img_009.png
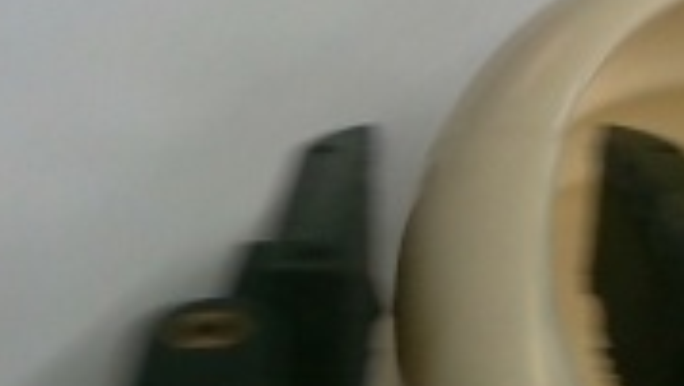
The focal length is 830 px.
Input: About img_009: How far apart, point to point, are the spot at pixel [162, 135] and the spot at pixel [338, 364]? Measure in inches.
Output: roughly 4.9 inches
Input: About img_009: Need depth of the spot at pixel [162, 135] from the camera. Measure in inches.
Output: roughly 7.7 inches
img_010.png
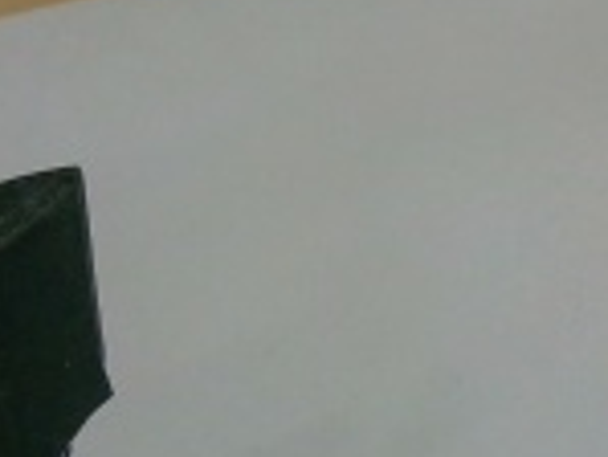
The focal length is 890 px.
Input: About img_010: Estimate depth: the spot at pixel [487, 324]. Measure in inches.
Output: roughly 9.0 inches
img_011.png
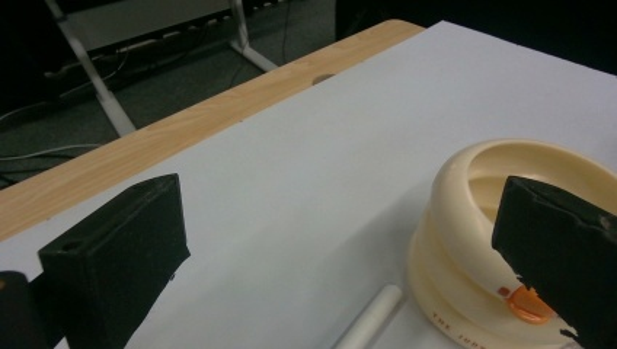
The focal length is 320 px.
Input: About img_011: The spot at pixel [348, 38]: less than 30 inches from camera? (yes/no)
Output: yes
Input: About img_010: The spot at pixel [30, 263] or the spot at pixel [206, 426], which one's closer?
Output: the spot at pixel [30, 263]
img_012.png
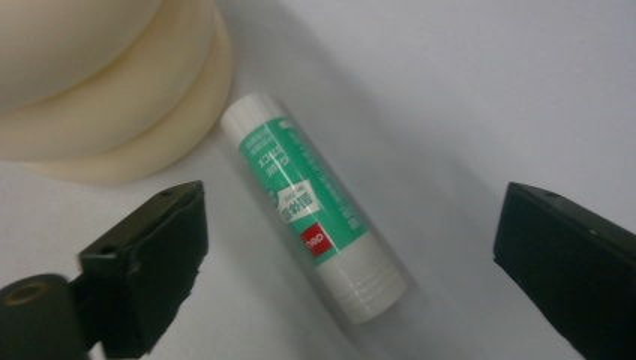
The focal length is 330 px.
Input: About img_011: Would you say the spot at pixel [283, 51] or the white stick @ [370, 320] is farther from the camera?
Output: the spot at pixel [283, 51]
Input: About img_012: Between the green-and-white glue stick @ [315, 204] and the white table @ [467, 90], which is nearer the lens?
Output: the green-and-white glue stick
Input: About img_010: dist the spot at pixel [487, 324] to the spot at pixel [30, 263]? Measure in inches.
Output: roughly 6.5 inches
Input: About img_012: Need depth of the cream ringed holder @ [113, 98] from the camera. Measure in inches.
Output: roughly 3.4 inches
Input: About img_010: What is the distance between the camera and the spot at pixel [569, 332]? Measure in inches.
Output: roughly 8.8 inches
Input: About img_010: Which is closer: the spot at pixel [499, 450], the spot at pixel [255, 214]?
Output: the spot at pixel [499, 450]
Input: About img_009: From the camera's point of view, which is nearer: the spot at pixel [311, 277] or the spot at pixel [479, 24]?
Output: the spot at pixel [311, 277]
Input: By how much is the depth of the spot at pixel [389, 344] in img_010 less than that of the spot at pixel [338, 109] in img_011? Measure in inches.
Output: 5.5 inches
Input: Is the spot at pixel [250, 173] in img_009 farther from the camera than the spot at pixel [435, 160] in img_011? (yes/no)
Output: no
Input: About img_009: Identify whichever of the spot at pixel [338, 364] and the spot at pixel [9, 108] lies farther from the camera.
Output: the spot at pixel [9, 108]
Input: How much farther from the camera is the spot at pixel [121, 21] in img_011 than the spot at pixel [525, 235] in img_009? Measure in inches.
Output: 50.8 inches
